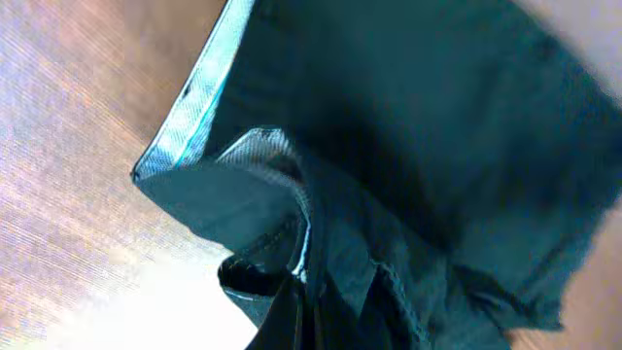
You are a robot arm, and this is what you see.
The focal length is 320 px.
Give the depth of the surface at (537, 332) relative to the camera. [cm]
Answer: ~43.1 cm
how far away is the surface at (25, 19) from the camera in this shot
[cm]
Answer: ~17.1 cm
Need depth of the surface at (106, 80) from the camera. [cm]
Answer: ~19.1 cm
